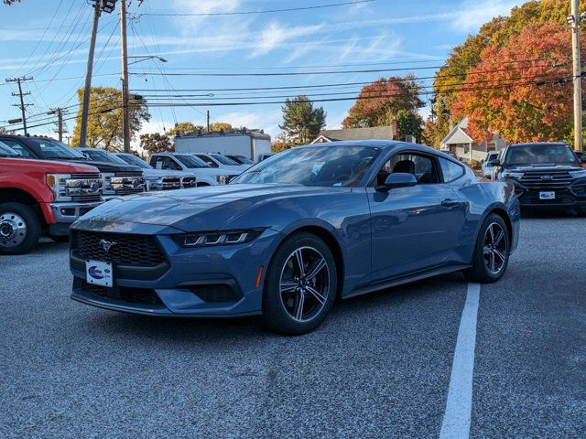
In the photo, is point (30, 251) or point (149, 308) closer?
point (149, 308)

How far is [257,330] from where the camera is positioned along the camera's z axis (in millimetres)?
4406

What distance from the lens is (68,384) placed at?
3398mm

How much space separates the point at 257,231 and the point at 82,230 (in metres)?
1.40

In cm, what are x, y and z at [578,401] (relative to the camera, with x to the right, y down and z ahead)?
(150, 96, 311)

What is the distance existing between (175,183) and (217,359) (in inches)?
442

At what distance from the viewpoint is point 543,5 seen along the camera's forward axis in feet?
181

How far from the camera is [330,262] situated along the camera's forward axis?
4.41m

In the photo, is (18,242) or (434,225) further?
(18,242)

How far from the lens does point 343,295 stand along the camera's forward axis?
460 centimetres

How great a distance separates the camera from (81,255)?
14.8ft

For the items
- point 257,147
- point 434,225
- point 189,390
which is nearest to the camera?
point 189,390

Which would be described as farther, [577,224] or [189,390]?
[577,224]

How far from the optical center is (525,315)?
4.81m

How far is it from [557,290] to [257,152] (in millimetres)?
26025

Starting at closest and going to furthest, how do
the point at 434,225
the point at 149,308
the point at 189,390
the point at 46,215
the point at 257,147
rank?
the point at 189,390, the point at 149,308, the point at 434,225, the point at 46,215, the point at 257,147

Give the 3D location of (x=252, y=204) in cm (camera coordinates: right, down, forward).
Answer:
(-28, -11, 412)

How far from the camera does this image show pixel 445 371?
3.55 metres

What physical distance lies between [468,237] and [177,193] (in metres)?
2.88

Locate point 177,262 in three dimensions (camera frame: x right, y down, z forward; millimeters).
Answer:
(-748, 275, 3828)

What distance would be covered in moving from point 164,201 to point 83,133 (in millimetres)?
22912

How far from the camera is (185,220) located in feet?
12.9

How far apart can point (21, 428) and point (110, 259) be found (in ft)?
4.94
